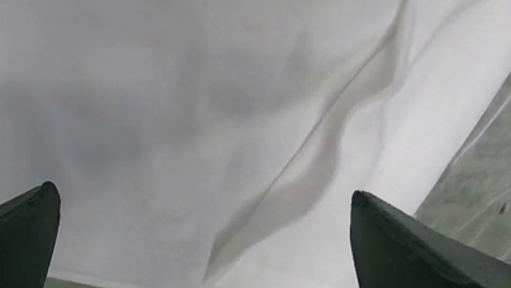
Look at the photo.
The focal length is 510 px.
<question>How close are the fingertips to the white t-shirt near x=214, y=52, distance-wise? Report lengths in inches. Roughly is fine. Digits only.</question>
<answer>3</answer>
